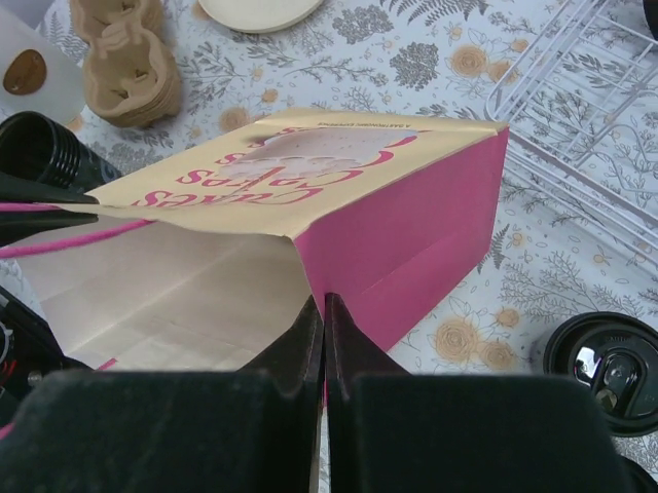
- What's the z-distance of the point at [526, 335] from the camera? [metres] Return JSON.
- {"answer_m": 0.397}
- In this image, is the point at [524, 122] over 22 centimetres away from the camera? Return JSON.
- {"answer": true}
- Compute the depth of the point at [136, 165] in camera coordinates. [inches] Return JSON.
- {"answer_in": 20.4}
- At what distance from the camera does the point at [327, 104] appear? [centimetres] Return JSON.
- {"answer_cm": 48.5}
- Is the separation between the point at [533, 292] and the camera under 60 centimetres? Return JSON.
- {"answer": true}
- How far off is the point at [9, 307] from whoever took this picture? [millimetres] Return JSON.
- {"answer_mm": 514}
